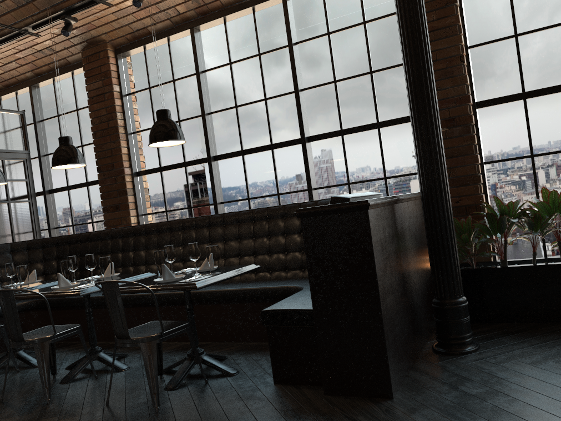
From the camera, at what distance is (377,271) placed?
9.34 feet

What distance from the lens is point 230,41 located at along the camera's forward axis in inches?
223

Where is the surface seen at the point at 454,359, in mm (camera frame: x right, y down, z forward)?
(1179, 1008, 3333)

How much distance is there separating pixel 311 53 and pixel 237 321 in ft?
9.45

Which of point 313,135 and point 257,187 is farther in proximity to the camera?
point 257,187

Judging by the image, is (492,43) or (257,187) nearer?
(492,43)

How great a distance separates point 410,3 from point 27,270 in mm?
4062

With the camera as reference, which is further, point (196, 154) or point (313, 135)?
point (196, 154)

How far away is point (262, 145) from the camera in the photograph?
18.3 feet

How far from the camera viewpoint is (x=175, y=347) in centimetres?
468

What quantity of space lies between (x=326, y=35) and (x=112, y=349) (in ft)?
12.7

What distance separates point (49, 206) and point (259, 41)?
3.99m

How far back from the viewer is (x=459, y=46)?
4.38 m

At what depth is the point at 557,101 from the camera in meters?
4.25

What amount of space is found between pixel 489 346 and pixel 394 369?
1.00 m

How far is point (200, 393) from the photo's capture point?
11.0 ft

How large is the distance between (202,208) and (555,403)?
4328 mm

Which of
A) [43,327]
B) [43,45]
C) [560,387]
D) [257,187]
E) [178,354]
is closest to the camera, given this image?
[560,387]

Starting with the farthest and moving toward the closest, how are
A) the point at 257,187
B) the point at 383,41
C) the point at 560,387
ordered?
1. the point at 257,187
2. the point at 383,41
3. the point at 560,387

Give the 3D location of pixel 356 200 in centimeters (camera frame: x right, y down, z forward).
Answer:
(48, -6, 314)

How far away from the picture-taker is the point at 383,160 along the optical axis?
4.95 metres

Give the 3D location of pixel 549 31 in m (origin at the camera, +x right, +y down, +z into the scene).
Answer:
(2.32, -1.54, 4.25)

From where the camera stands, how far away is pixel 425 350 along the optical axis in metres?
3.60
